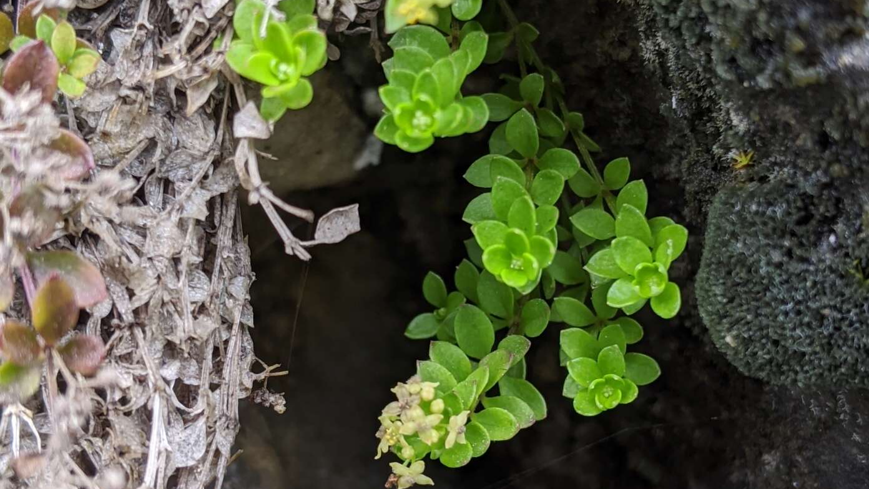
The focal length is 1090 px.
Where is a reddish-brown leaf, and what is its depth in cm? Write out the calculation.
Pixel: (70, 273)
Edges: (30, 253), (105, 294)
Span in pixels = √((105 − 30)² + (294 − 253)²) = 85 px
Actual span ≈ 1.1 cm
Depth = focal length × actual span / span in pixels = 1090 × 1.1 / 85 = 14.1 cm
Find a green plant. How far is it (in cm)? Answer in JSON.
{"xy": [514, 212], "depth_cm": 15.8}
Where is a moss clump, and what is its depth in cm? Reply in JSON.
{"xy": [793, 294], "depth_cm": 14.9}
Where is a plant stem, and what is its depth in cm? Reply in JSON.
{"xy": [550, 83], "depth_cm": 17.7}
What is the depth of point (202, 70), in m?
0.15
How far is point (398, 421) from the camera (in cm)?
16.3
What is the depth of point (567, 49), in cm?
18.3
